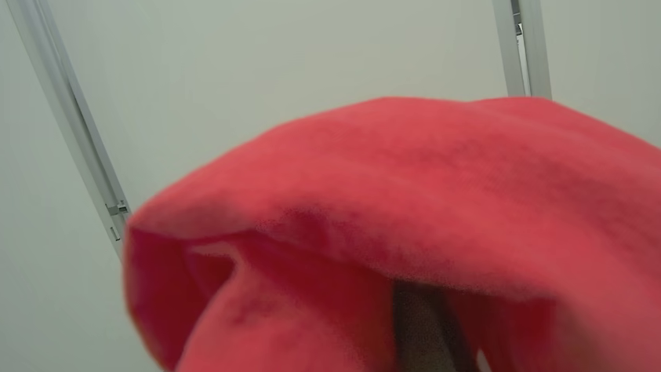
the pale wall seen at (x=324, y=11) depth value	765 mm
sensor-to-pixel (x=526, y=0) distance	674 mm
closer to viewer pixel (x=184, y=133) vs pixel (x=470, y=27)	pixel (x=470, y=27)
